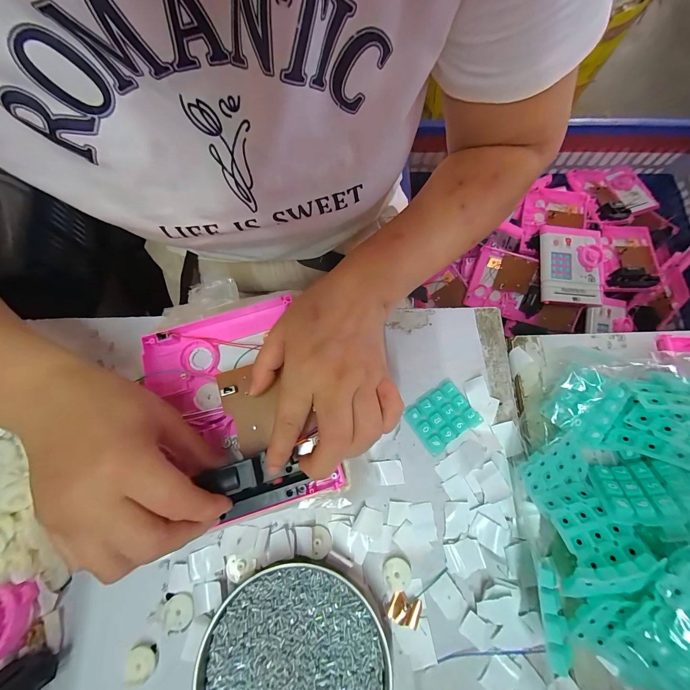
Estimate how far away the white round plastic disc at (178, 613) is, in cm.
23.5
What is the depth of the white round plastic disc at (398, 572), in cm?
24.1
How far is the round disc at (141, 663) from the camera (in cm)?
22.7
